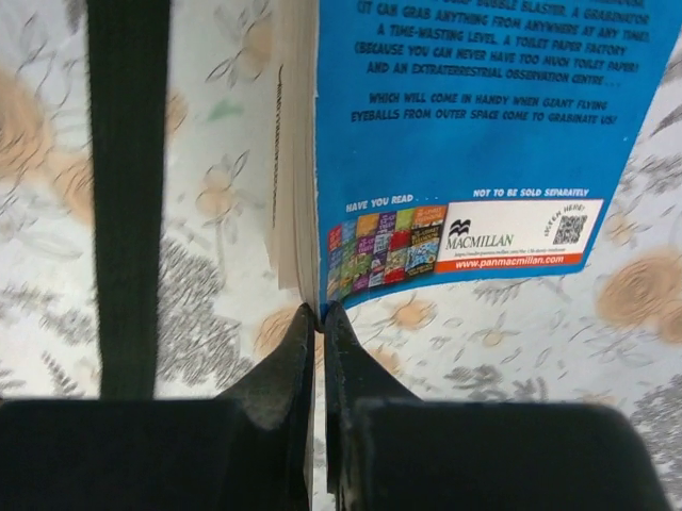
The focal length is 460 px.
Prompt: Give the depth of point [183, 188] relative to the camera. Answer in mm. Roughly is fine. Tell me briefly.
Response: 172mm.

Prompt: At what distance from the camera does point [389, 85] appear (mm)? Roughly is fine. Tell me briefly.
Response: It's 132mm away.

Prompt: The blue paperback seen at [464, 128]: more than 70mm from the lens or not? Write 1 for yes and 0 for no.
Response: 1

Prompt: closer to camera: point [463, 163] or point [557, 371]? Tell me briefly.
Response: That's point [463, 163].

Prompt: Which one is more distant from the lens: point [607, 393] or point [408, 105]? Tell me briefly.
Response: I'd go with point [607, 393].

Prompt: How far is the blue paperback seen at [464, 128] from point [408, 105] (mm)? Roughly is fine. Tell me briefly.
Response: Straight line: 21mm.

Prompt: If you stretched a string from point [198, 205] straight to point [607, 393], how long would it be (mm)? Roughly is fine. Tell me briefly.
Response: Close to 250mm.

